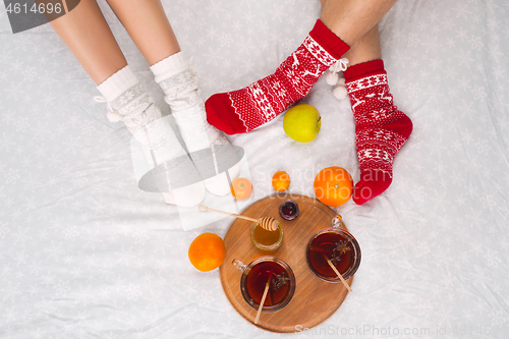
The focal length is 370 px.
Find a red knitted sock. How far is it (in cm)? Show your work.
Position in the image: (375, 127)
Edges: (371, 61), (378, 194)
Apparent size = √((378 - 371)² + (194 - 61)²) = 133 px
Real size ≈ 30.8 cm
Distance = focal length × real size / apparent size = 370 × 30.8 / 133 = 85.7 cm
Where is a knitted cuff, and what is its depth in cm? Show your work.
Position in the image: (118, 83)
Edges: (102, 94), (133, 72)
Apparent size = √((133 - 102)² + (94 - 72)²) = 38 px
Real size ≈ 8.1 cm
Distance = focal length × real size / apparent size = 370 × 8.1 / 38 = 78.9 cm
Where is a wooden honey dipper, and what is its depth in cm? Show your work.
Position in the image: (263, 221)
Edges: (198, 207), (277, 225)
Apparent size = √((277 - 198)² + (225 - 207)²) = 81 px
Real size ≈ 15.9 cm
Distance = focal length × real size / apparent size = 370 × 15.9 / 81 = 72.6 cm
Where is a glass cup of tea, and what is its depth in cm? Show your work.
Position in the image: (334, 252)
Edges: (333, 282), (336, 216)
Apparent size = √((336 - 333)² + (282 - 216)²) = 66 px
Real size ≈ 12.8 cm
Distance = focal length × real size / apparent size = 370 × 12.8 / 66 = 71.8 cm
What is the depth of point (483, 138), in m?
0.857
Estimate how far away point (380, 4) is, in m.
0.726
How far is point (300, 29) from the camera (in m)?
0.941
